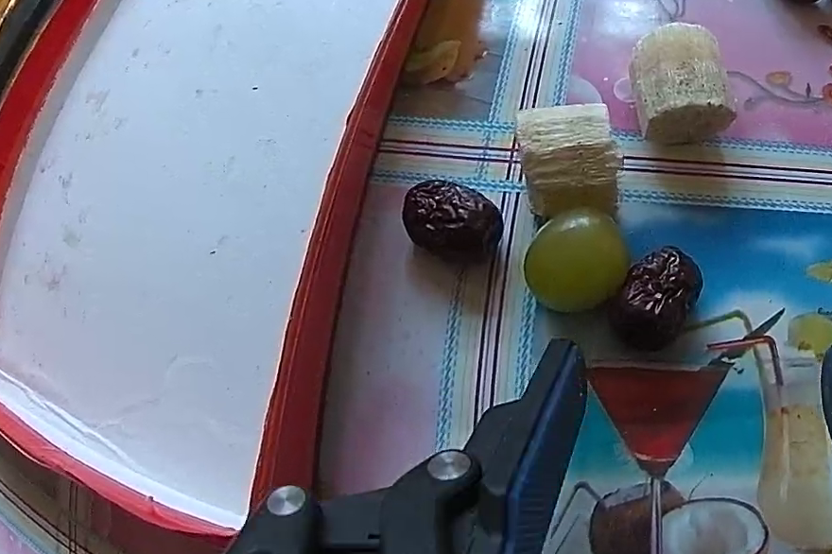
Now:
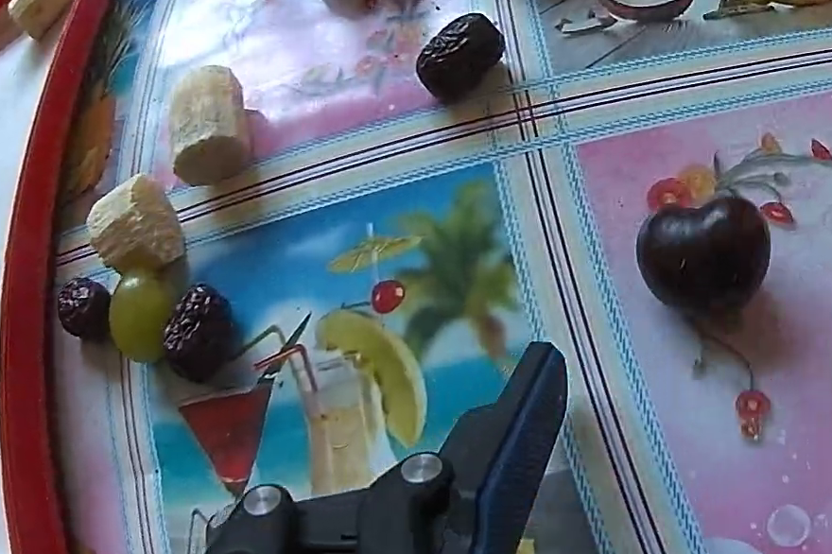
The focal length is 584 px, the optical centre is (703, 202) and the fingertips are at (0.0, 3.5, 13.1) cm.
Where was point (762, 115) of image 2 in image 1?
out of view
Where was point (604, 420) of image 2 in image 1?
out of view
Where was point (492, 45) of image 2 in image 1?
out of view
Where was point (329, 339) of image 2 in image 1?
[803, 339]
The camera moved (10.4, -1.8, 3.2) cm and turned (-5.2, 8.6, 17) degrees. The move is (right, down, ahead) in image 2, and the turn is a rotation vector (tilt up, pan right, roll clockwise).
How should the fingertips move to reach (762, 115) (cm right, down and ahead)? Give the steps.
Match in image 1: out of view, so can't triangulate
Estimated depth ≈ 16.9 cm
Right of the camera = (x - centre x) · depth / focal length = (762 - 703) · 16.9 / 584 = 1.7 cm
Down from the camera = (y - centre y) · depth / focal length = (115 - 202) · 16.9 / 584 = -2.5 cm
From the fingertips = (right, down, depth) - fingertips = (1.7, -2.5, 16.9) - (0.0, 3.5, 13.1) = (1.7, -6.0, 3.8) cm
If I closed now, would that point be between the fingertips? no
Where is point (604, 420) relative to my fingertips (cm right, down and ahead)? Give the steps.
Match in image 1: out of view, so can't triangulate
Estimated depth ≈ 12.6 cm
Right of the camera ≈ -2.3 cm
Down from the camera ≈ 5.0 cm
From the fingertips = (right, down, depth) - fingertips = (-2.3, 5.0, 12.6) - (0.0, 3.5, 13.1) = (-2.3, 1.5, -0.5) cm
If I closed now, would that point be between the fingertips? maybe
